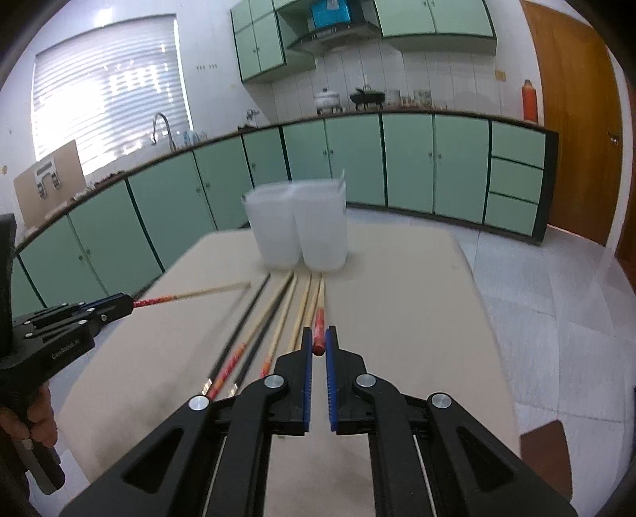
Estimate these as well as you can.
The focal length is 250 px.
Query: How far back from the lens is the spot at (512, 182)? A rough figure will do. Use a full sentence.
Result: The depth of the spot at (512, 182) is 1.1 metres.
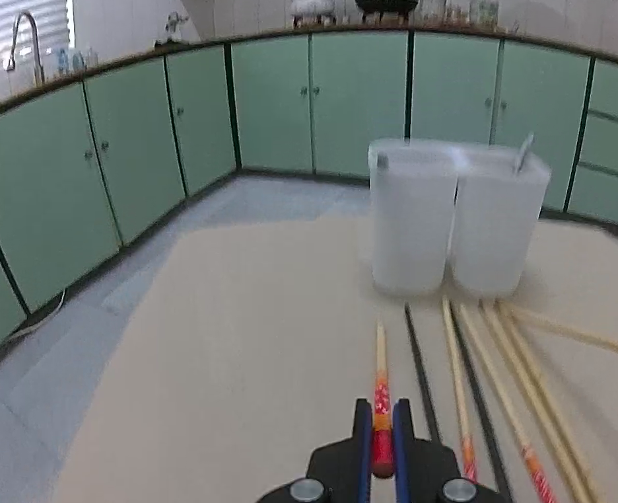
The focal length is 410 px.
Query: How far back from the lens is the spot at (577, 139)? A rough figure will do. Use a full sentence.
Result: The depth of the spot at (577, 139) is 1.3 metres.
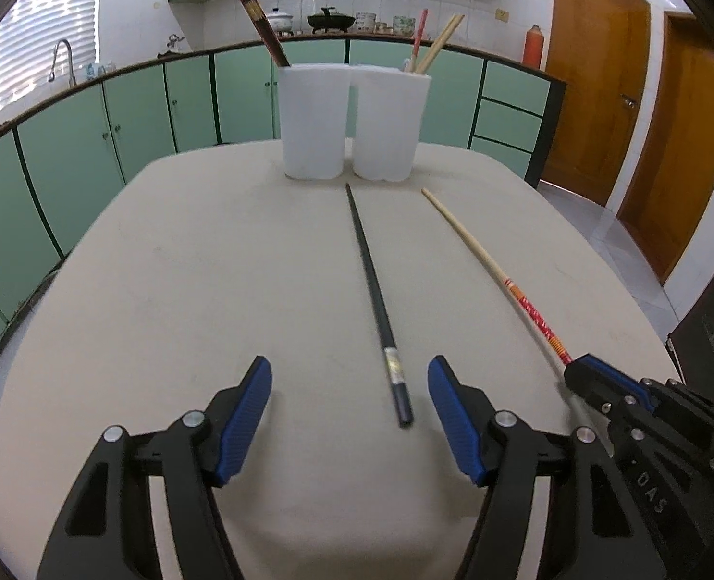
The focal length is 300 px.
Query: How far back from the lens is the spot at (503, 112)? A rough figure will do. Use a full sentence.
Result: The depth of the spot at (503, 112) is 1.2 metres.
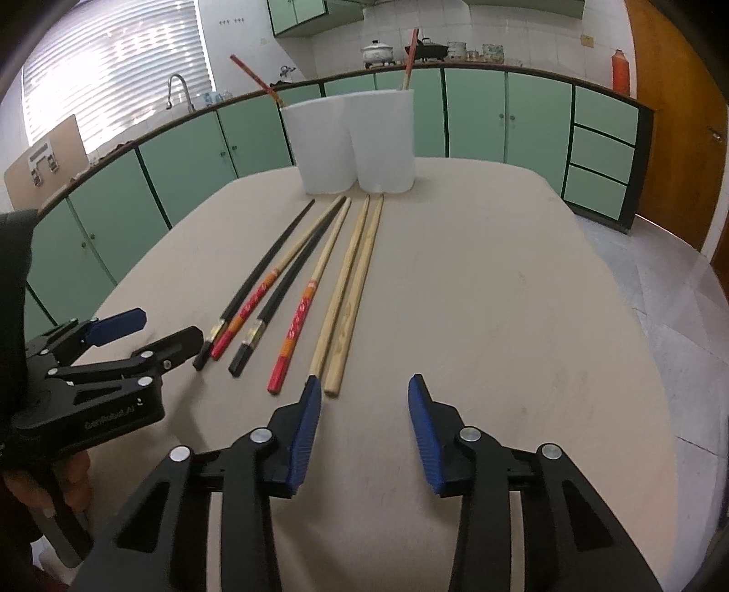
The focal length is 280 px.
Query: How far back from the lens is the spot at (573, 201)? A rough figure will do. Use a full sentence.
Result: The depth of the spot at (573, 201) is 1.1 metres.
